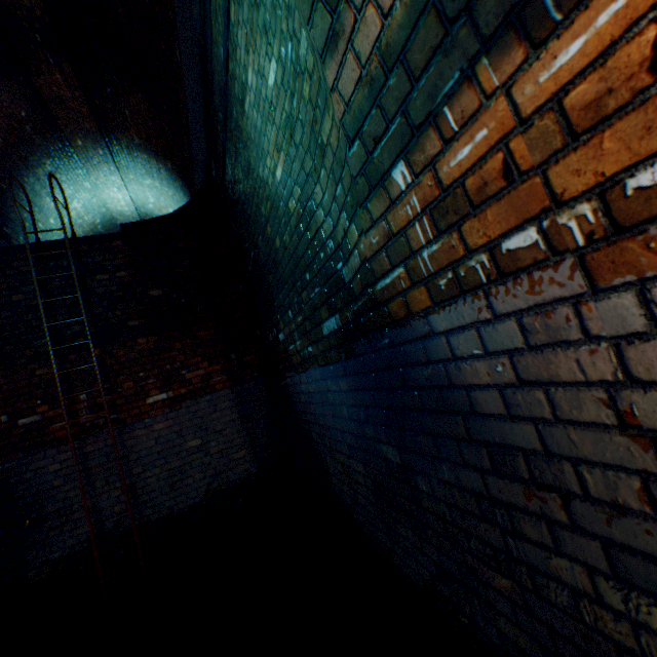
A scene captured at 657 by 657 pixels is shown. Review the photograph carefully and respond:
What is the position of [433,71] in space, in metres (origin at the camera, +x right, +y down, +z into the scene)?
(0.26, -0.63, 0.80)

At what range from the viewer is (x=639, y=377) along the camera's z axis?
2.02 ft

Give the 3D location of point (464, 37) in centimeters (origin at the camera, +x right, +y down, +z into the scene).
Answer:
(29, -63, 71)

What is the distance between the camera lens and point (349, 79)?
3.48 ft

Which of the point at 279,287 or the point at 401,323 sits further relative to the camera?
the point at 279,287

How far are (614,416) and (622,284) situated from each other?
28 cm

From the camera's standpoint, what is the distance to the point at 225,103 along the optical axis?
3.11 meters

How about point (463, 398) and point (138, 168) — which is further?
point (138, 168)

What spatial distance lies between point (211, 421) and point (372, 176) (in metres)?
4.48

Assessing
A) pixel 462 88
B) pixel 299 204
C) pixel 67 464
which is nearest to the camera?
pixel 462 88

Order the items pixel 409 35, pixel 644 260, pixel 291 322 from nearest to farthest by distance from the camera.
1. pixel 644 260
2. pixel 409 35
3. pixel 291 322

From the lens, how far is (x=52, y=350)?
13.4 ft

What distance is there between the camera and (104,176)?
10.2 meters

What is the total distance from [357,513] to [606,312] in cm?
241

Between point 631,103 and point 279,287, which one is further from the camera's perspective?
point 279,287

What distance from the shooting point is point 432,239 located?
1.00 m

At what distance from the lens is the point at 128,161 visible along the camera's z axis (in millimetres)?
9914

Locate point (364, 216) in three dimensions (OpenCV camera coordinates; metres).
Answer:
(0.14, -0.44, 1.28)

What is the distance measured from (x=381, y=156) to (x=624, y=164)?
0.68 meters

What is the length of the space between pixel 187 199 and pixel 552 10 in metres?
11.4

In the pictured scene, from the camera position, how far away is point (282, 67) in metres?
1.77

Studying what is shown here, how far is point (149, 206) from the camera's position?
12305 mm

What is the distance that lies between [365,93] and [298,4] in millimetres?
390
